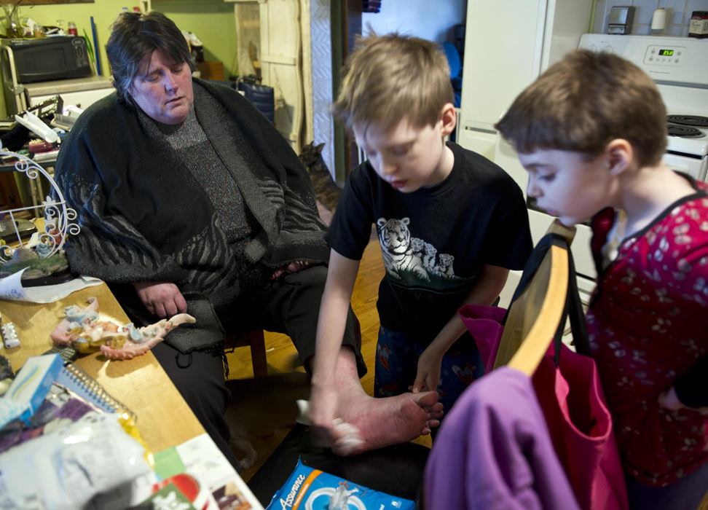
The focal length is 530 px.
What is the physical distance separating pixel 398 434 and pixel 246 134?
1051mm

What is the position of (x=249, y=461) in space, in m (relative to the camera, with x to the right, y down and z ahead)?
(-0.32, 0.64, 1.63)

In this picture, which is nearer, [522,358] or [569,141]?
[522,358]

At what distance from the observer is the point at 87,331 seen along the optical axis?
0.99 m

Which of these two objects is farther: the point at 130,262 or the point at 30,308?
the point at 130,262

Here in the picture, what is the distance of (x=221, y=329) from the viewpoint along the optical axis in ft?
4.60

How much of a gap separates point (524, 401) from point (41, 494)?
1.78ft

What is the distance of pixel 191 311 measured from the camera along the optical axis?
1412 millimetres

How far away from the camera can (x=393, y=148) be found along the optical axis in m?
0.80

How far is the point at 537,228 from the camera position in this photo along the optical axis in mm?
2383

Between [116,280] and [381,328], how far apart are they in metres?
0.68

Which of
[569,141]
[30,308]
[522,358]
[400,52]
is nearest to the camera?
[522,358]

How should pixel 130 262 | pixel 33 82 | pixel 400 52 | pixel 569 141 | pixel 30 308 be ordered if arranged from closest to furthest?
pixel 569 141
pixel 400 52
pixel 30 308
pixel 130 262
pixel 33 82

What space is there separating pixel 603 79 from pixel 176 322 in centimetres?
88

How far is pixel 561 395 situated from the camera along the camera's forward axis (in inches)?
24.0

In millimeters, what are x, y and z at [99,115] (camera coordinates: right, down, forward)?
(-712, -390, 1484)

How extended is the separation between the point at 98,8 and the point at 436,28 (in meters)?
2.53

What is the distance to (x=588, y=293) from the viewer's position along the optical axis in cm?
225

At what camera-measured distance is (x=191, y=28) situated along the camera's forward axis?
13.1ft

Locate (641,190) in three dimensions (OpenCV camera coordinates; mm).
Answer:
(360, -81, 665)

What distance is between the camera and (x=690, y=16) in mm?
2236

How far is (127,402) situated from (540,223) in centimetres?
196

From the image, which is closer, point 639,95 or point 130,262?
point 639,95
